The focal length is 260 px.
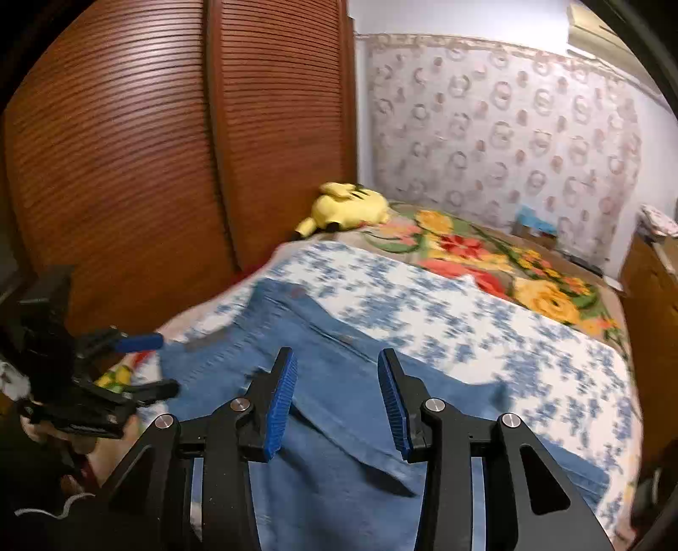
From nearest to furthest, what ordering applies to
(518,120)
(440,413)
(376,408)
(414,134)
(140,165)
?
(440,413)
(376,408)
(140,165)
(518,120)
(414,134)

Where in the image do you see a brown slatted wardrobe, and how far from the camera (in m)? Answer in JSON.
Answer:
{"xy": [148, 170], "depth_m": 0.537}

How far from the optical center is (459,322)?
1.280 feet

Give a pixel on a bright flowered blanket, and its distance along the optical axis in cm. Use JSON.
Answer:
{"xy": [500, 254], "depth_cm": 107.0}

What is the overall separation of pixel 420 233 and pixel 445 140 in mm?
972

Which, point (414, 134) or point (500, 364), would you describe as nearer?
point (500, 364)

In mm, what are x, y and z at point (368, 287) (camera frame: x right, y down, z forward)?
(51, -7, 474)

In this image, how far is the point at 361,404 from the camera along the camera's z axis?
0.878ft

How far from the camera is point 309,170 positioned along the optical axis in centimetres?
102.4

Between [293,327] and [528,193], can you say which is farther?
[528,193]

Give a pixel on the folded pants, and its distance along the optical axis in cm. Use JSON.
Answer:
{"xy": [339, 428], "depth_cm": 24.9}

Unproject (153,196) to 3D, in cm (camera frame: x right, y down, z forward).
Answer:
(-52.6, -26.9, 58.1)

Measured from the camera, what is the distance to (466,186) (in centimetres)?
168.3

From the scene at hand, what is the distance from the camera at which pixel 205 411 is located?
26.8cm

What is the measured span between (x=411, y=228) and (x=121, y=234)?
118.8cm

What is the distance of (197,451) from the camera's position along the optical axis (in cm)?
6.5

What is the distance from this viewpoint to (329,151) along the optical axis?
1.075 metres

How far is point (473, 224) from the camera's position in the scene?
1323 millimetres

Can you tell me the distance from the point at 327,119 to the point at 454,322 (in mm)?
1023

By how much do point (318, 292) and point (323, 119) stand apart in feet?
2.947
